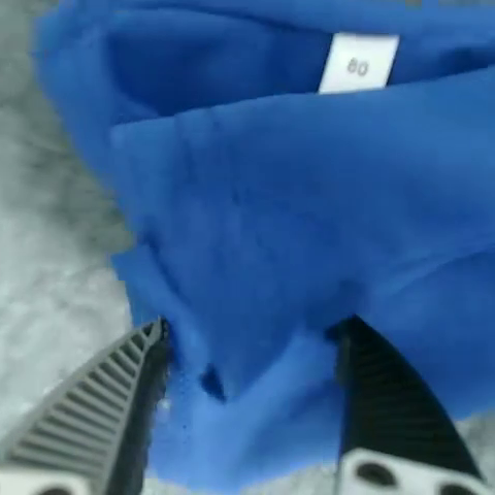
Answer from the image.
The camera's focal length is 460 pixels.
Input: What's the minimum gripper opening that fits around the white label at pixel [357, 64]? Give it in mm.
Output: I'd put it at 14 millimeters.
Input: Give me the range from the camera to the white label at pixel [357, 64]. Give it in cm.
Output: The depth is 10.8 centimeters.
